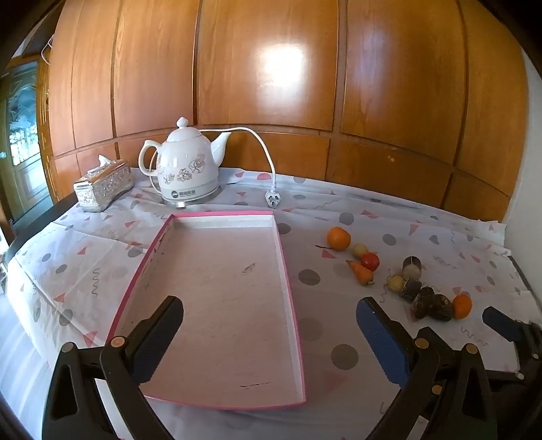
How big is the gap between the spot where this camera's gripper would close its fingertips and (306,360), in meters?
0.106

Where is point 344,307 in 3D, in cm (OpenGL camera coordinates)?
(9.3, -8.9, -23.3)

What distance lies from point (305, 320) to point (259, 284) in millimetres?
74

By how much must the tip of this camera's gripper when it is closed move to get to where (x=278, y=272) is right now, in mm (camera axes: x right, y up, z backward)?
(13, -15, -146)

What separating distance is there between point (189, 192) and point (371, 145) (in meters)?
0.461

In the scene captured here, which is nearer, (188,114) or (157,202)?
(157,202)

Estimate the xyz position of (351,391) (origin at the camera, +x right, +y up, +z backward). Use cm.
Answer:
(7.9, -14.8, -14.5)

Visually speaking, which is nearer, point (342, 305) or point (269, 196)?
point (342, 305)

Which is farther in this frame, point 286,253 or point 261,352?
point 286,253

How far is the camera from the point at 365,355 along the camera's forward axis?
17.7cm

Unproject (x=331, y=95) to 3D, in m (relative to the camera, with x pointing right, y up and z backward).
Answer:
(0.152, 0.341, -0.406)

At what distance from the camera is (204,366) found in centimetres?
16.4

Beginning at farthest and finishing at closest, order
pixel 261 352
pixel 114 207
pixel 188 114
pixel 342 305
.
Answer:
pixel 188 114, pixel 114 207, pixel 342 305, pixel 261 352

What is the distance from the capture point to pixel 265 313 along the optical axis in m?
0.222

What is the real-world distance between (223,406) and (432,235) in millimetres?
502

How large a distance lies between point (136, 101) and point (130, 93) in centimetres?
4.9

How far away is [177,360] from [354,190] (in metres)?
0.524

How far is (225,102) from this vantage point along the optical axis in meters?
0.462

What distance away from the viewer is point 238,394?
144mm

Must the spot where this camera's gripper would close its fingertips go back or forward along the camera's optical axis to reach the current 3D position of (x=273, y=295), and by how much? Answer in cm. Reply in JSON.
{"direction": "forward", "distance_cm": 11.3}

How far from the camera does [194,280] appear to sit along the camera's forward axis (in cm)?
25.7

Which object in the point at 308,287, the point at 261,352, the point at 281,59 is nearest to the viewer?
the point at 261,352

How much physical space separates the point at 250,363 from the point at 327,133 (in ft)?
1.673

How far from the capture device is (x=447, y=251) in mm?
340

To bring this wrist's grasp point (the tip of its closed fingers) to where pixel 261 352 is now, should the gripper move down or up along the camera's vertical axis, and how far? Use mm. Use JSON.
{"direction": "down", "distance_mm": 81}

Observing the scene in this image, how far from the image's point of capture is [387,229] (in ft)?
1.255

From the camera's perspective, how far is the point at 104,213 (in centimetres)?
41.7
